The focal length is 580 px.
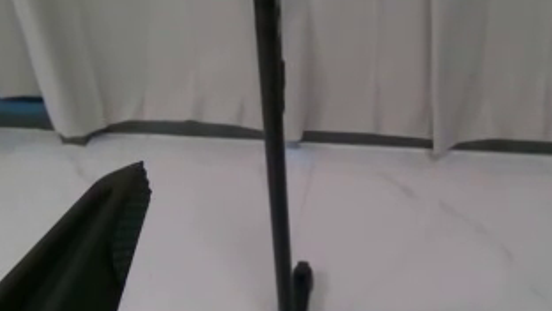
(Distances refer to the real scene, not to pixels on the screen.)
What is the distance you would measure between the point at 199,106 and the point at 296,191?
0.40 m

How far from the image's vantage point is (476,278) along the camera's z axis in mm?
1074

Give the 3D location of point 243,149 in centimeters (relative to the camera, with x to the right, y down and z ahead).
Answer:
(-8.0, -1.3, 151.3)

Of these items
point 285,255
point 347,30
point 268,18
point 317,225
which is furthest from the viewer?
point 347,30

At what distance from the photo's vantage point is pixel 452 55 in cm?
134.8

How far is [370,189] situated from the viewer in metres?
1.34

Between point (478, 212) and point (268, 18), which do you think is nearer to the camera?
point (268, 18)

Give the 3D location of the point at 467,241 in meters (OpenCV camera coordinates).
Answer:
(0.403, 0.180, 1.166)

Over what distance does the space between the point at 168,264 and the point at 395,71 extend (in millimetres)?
720

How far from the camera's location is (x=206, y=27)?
1456 mm

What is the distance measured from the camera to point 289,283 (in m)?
0.84

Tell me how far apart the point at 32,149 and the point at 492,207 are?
1172 mm

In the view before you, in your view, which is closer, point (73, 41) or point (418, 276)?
point (418, 276)

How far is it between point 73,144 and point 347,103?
73.3 centimetres

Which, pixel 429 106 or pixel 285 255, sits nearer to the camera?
pixel 285 255

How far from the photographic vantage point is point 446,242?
1.17 meters

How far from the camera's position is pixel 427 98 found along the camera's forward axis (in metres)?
1.43

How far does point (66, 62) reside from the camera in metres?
1.49

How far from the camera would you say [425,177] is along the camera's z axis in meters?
1.37

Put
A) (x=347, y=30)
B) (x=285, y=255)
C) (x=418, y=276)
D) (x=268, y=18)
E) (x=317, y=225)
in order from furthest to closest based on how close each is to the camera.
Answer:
(x=347, y=30)
(x=317, y=225)
(x=418, y=276)
(x=285, y=255)
(x=268, y=18)

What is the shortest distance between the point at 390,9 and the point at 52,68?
0.83 m

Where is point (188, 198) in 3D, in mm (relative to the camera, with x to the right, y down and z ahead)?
(-198, 103, 1345)

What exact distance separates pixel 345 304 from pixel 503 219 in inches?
17.08
